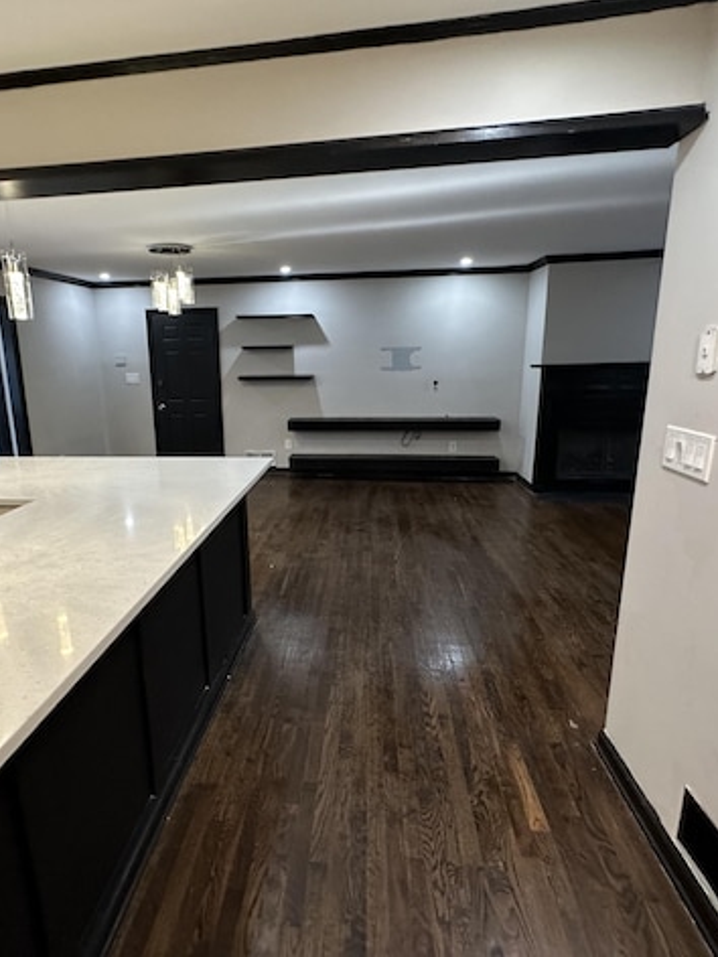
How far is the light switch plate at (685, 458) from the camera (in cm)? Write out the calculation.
Edges: (662, 449), (713, 460)
Real span ~ 14.3 cm
Span in pixels = sqrt((713 - 662)**2 + (460 - 449)**2) = 52 px
Focal length ~ 520 px
Distance = focal length * real span / span in pixels = 520 * 14.3 / 52 = 143.0 cm
